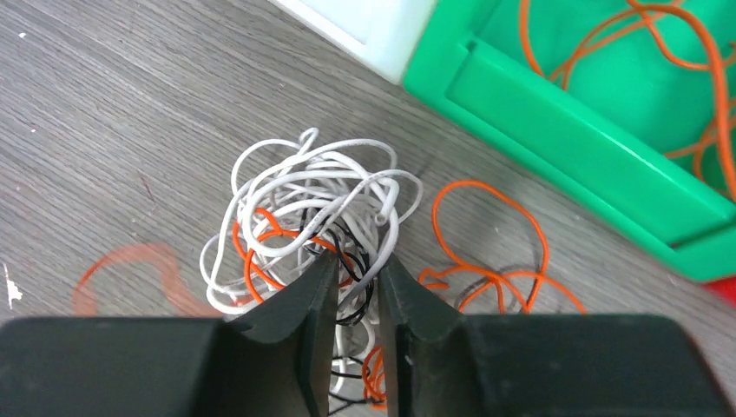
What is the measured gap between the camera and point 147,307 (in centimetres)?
18.2

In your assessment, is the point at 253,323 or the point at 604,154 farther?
the point at 604,154

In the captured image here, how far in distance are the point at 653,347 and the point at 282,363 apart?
5.1cm

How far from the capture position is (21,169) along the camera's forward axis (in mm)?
186

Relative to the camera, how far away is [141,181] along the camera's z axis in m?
0.178

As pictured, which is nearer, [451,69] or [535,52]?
[451,69]

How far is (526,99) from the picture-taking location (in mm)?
113

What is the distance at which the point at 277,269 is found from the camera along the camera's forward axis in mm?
167

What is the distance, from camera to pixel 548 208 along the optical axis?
156 mm

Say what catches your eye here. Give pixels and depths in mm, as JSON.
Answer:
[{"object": "green bin", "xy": [564, 148], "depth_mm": 117}]

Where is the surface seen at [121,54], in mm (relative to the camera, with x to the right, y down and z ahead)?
(-114, -75, 175)

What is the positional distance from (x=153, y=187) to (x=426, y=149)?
12.9 cm

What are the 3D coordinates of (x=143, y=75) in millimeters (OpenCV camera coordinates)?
(-103, -65, 174)

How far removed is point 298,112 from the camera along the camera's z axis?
16.6 cm

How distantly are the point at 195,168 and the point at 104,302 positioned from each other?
0.274ft

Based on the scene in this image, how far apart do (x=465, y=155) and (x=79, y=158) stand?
0.601 ft

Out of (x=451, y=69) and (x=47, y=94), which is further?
(x=47, y=94)

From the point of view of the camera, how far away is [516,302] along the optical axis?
16.1cm
